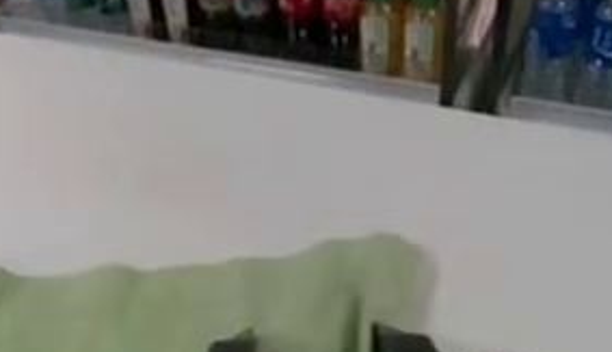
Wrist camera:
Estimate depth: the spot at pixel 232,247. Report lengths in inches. 10.7
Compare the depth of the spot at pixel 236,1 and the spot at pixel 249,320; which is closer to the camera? spot at pixel 249,320
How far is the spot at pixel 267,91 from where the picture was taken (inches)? 14.0
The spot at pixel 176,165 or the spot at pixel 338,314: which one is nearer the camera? spot at pixel 338,314
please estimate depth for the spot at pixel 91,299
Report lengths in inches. 10.0
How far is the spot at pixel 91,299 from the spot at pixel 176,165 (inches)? 3.1
